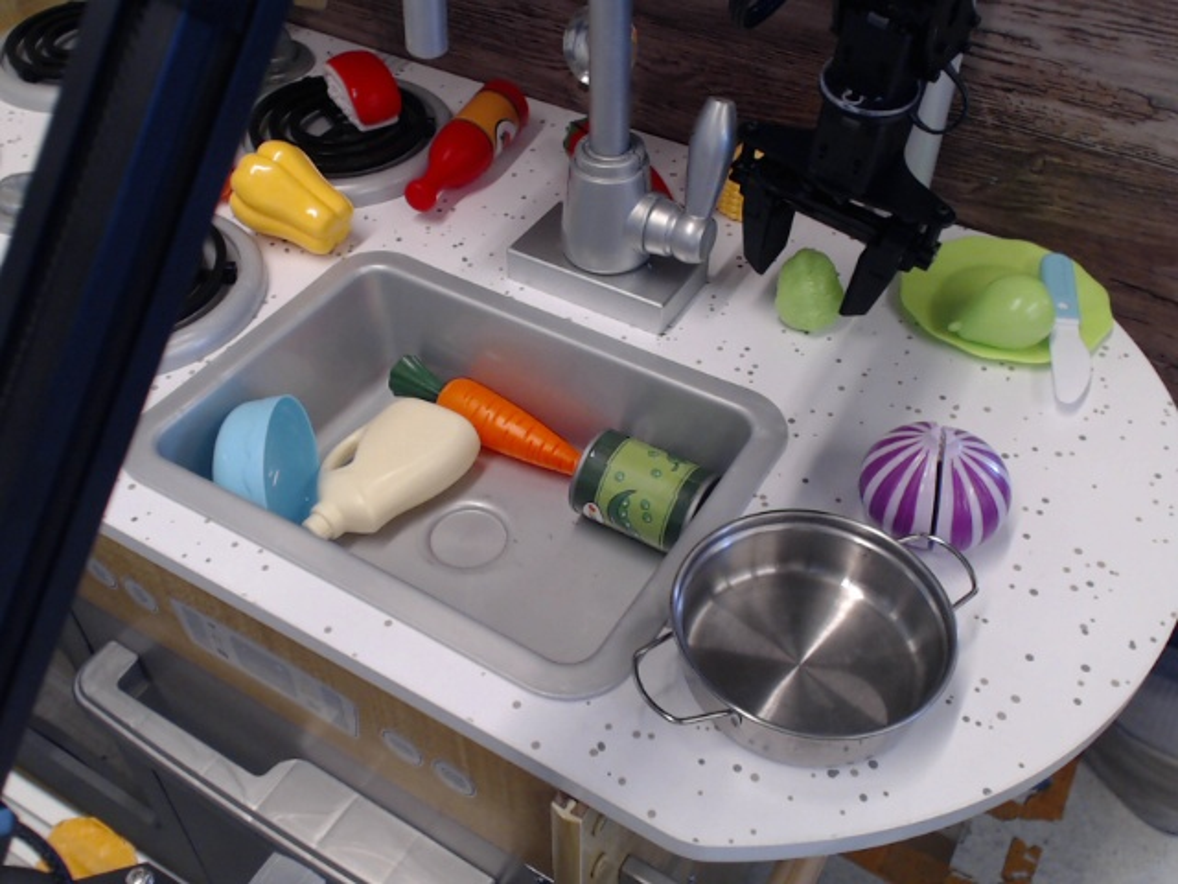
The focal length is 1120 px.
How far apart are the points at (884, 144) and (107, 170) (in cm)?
36.3
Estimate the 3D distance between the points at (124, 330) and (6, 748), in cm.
7.9
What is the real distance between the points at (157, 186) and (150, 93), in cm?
1.4
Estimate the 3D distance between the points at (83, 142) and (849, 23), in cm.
33.4
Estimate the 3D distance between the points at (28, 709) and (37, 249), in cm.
8.1
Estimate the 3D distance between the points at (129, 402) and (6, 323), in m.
0.022
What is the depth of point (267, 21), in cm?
17.2
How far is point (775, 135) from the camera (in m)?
0.497
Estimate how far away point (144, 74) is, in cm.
16.1
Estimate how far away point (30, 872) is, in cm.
26.4
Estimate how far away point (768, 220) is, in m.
0.512
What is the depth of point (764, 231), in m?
0.517
